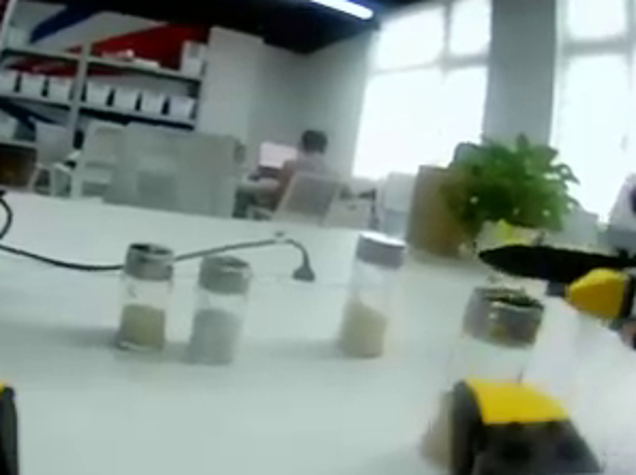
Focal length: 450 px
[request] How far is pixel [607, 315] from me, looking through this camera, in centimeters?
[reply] 22.6 cm
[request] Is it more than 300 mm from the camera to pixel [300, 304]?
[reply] yep
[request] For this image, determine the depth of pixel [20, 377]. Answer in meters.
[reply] 0.264 m
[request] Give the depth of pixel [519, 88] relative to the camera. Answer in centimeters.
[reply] 282.4 cm
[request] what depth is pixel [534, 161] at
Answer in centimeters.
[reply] 108.6 cm
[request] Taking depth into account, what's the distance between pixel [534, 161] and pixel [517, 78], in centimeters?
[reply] 215.3 cm
